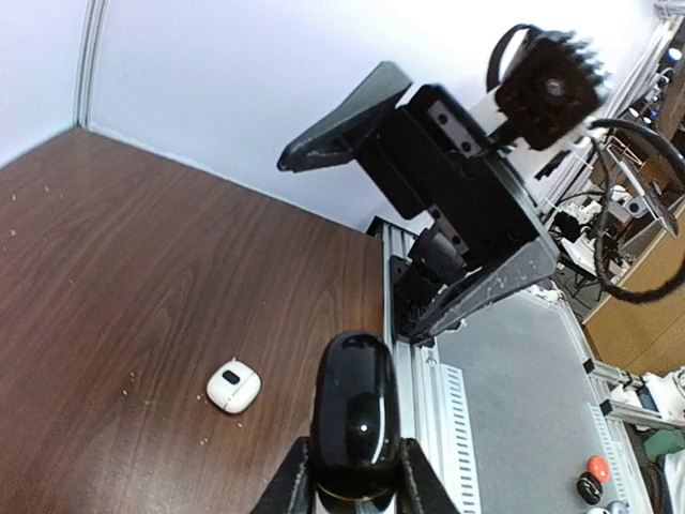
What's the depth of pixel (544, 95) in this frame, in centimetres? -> 13 centimetres
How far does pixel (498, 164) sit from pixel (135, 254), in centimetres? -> 44 centimetres
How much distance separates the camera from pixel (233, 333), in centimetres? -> 40 centimetres
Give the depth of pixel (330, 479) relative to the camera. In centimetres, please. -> 7 centimetres
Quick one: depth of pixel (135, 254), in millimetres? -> 417 millimetres
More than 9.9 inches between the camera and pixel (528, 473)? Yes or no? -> Yes
